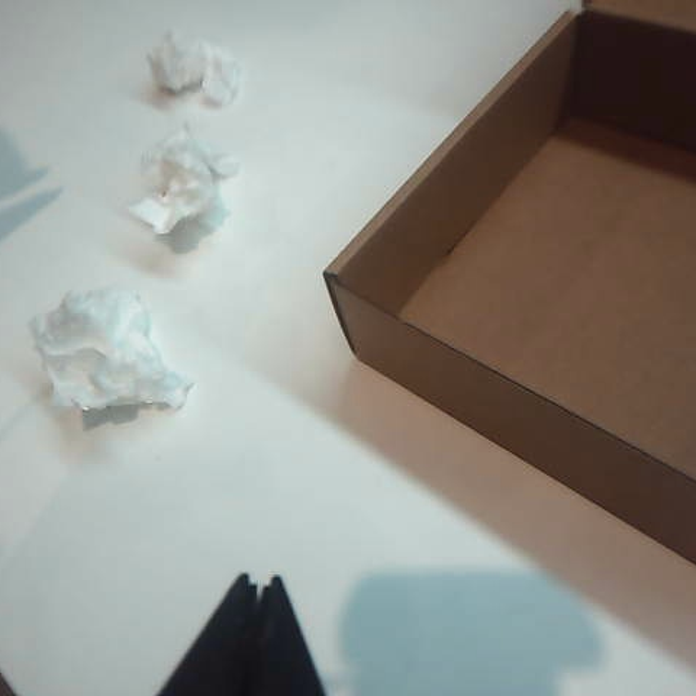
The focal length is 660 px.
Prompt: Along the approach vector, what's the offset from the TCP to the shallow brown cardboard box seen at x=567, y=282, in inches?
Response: 8.2 in.

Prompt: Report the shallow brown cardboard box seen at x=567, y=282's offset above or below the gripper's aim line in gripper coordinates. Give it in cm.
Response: Move the gripper 4.9 cm down.

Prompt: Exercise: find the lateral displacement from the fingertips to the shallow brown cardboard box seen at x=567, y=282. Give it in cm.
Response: 11.5 cm right or so.

